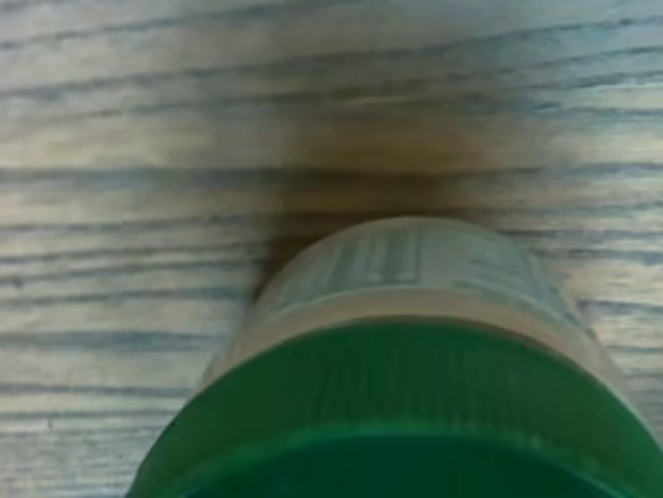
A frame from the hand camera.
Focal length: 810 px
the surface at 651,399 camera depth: 6 in
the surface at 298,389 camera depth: 3 in
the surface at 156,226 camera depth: 6 in
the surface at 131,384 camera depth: 6 in
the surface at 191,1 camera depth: 6 in
